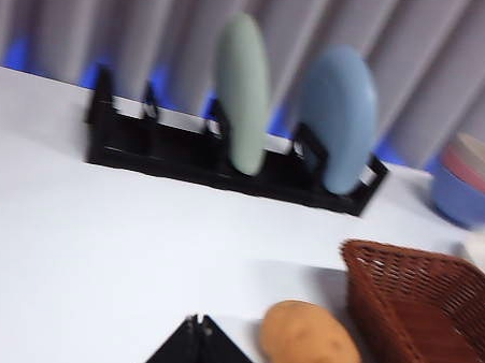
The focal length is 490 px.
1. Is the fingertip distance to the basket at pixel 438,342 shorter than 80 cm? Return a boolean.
true
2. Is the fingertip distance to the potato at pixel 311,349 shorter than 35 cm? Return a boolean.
true
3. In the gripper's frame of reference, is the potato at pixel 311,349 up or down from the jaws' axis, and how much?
down by 13.8 cm
